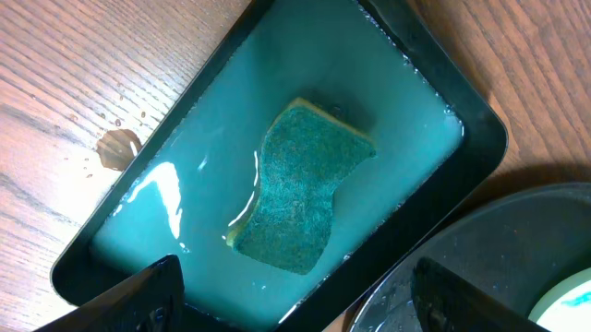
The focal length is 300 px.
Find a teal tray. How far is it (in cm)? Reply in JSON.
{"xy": [291, 295], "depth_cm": 26.6}
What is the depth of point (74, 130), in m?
0.193
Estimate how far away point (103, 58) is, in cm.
18.1
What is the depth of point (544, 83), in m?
0.234
